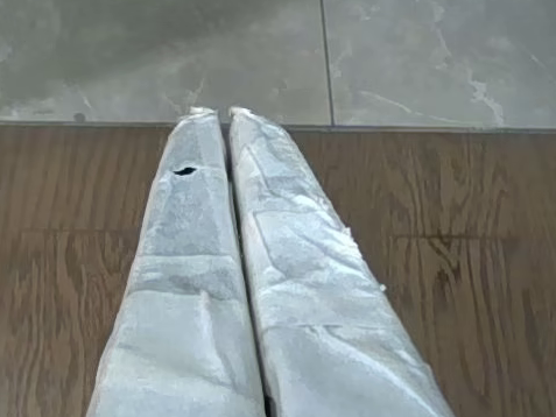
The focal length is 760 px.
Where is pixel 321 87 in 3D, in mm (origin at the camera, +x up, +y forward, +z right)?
(138, 886, 46)

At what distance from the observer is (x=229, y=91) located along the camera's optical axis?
86.9 cm

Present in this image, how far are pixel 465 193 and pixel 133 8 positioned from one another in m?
0.438

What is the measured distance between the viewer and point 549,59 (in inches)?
37.08

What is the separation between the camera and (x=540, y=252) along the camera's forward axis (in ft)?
2.712

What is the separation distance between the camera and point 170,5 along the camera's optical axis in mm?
915

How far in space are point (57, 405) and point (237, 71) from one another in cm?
42.1

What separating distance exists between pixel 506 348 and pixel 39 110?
1.781 ft

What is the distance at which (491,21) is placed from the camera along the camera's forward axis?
0.959 meters

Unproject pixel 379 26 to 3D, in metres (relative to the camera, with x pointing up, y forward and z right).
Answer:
(0.219, 0.937, 0.117)

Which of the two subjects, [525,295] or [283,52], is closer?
[525,295]

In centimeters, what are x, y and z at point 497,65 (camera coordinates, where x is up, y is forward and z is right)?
(16.6, 92.8, 24.8)

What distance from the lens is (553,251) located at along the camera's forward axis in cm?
83.0

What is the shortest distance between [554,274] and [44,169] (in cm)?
53.4

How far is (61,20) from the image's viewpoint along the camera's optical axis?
88.8cm

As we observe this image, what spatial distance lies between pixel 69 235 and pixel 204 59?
26.6cm

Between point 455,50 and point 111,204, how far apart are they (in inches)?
17.51

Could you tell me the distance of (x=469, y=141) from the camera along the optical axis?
0.876m

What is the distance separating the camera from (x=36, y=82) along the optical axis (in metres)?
0.845
